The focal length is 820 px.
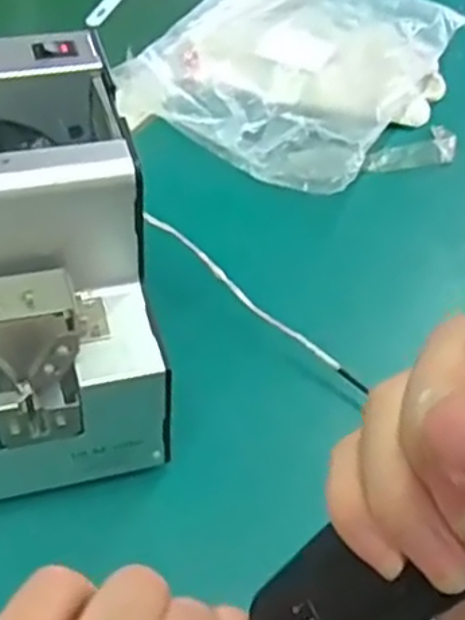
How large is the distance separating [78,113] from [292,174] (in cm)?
19.2

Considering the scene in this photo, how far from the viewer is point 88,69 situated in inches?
15.68

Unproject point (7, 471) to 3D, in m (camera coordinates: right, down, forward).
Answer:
(-0.103, 0.074, 0.372)

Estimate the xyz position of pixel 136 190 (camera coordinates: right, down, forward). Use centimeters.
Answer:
(-4.1, -5.1, 35.0)

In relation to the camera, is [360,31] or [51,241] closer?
[51,241]

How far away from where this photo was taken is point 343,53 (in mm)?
659

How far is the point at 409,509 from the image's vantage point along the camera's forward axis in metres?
0.173

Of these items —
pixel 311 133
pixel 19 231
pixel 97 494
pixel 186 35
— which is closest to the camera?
pixel 19 231

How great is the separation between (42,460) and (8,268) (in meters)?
0.090

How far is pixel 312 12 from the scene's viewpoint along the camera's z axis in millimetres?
687

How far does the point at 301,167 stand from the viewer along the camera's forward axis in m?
0.567

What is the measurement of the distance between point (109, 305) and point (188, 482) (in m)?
0.104

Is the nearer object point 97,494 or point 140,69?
point 97,494

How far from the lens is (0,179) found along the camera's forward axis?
336 mm

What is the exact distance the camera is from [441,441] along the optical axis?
151 millimetres

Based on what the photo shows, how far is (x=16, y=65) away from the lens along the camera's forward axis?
39.7 centimetres

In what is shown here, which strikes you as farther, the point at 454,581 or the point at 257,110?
the point at 257,110

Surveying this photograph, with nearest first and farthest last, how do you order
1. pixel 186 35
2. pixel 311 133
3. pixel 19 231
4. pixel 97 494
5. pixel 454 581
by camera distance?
1. pixel 454 581
2. pixel 19 231
3. pixel 97 494
4. pixel 311 133
5. pixel 186 35

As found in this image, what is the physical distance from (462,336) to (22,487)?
0.858 feet

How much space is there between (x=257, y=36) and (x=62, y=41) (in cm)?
29.6

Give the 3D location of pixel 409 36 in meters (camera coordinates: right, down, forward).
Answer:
(0.143, -0.220, 0.672)

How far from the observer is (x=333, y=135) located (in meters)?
0.583

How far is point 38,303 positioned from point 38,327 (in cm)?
1.0
